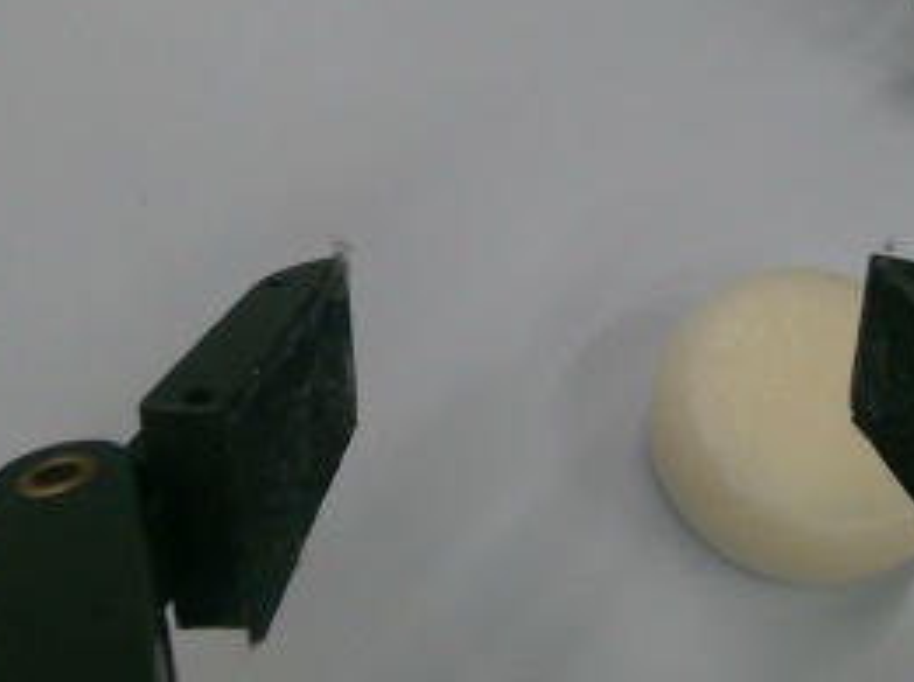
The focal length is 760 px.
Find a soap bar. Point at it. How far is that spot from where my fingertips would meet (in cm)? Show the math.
Where the fingertips would meet: pixel (590, 313), depth ~ 11.4 cm
Soap bar: pixel (782, 428), depth ~ 15.2 cm
Ahead = object depth - fingertip depth = 15.2 - 11.4 = 3.8 cm
Right of the fingertips ~ 4.2 cm
Down from the fingertips ~ 2.6 cm
Straight-line distance = sqrt(ahead**2 + right**2 + down**2) = sqrt(3.8**2 + 4.2**2 + 2.6**2) = 6.2 cm
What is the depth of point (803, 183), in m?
0.235
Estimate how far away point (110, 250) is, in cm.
21.7
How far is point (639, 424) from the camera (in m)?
0.188
